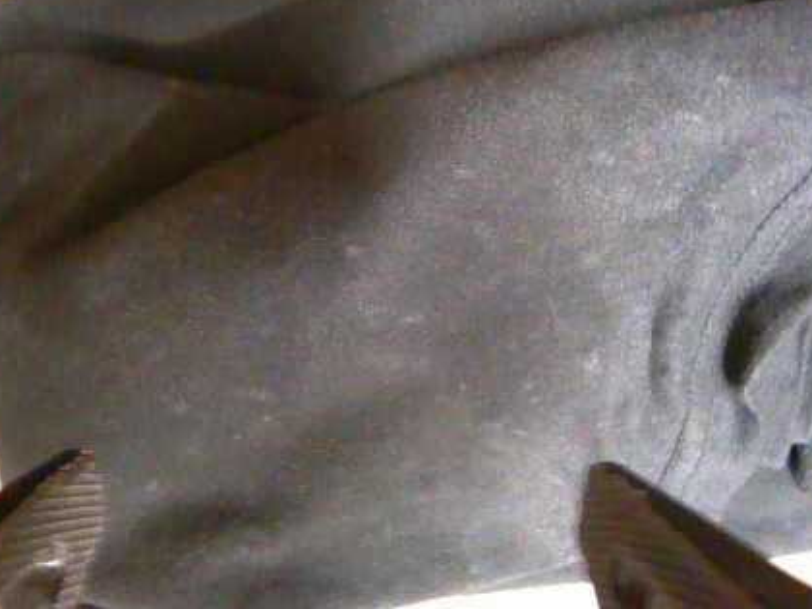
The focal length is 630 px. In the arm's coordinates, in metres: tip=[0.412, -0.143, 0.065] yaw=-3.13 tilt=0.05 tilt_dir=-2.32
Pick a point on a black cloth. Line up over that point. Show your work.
Black cloth: at (377, 234)
Spot straight below the gripper: (333, 341)
Gap right in the image: about 0.009 m
Gap up in the image: about 0.024 m
Image right, in the arm's axes = (cos(yaw), sin(yaw)) = (cos(-3.13), sin(-3.13)) = (-1.000, -0.012)
Image up, in the arm's axes = (-sin(yaw), cos(yaw)) = (0.012, -1.000)
Move = gap right * image right + gap up * image up = 0.009 * (-1.000, -0.012) + 0.024 * (0.012, -1.000) = (-0.009, -0.024) m
Goal = tip + move = (0.412, -0.143) + (-0.009, -0.024) = (0.403, -0.167) m
Length of the move = sqrt((-0.009)^2 + (-0.024)^2) = 0.026 m
Lined up to begin with (within 0.02 m)? 0.026 >= 0.02, so no
